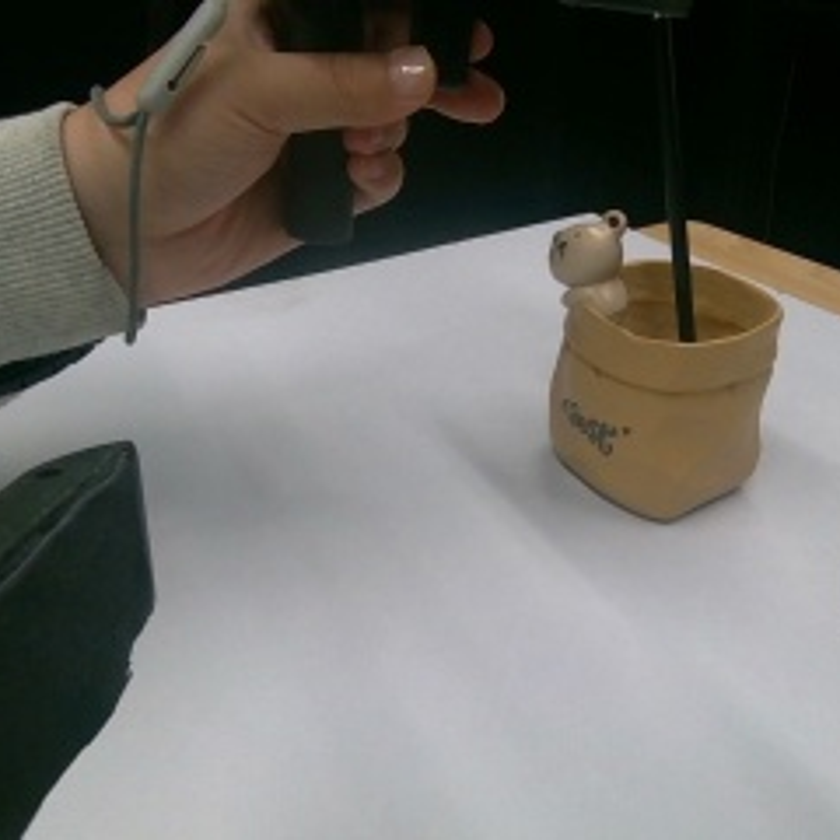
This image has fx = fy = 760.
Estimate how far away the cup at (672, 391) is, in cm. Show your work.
Physical size: about 7.8 cm
Endpoints: (553, 371), (760, 407)
Size in pixels = sqrt((760 - 553)^2 + (407 - 371)^2) = 210 px
Depth = focal length * physical size / size in pixels = 760 * 7.8 / 210 = 28.2 cm
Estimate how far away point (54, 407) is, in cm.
39.1
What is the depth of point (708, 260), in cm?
56.8
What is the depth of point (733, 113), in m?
1.305
